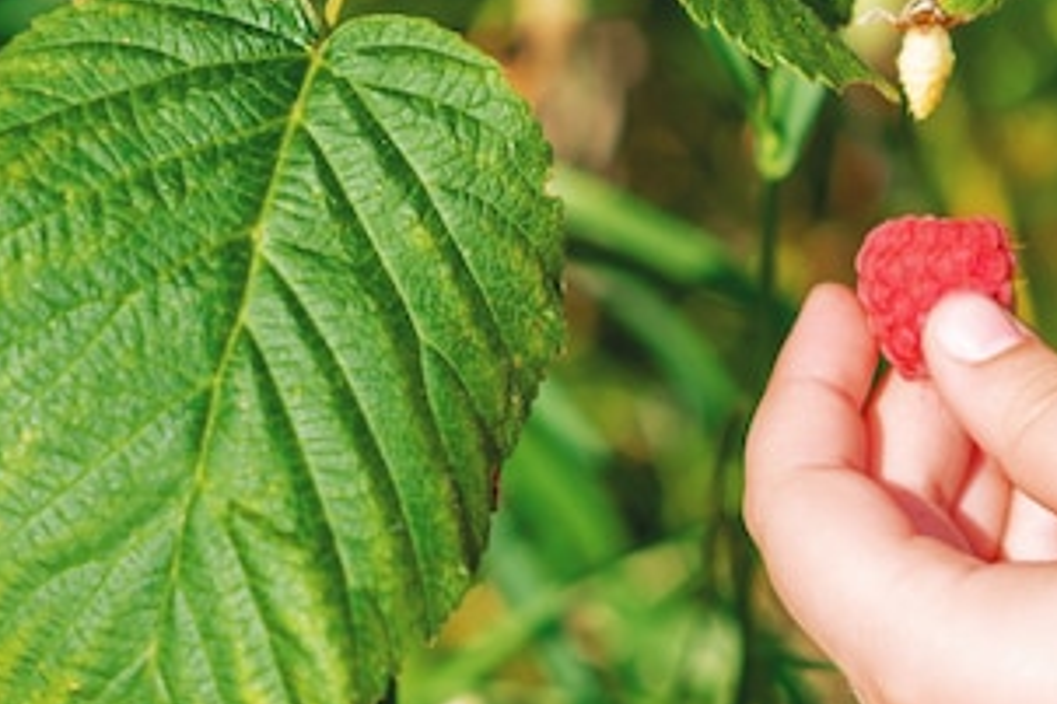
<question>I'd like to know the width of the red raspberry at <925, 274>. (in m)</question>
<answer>about 0.018 m</answer>
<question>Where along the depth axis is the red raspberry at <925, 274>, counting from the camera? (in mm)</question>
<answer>about 391 mm</answer>
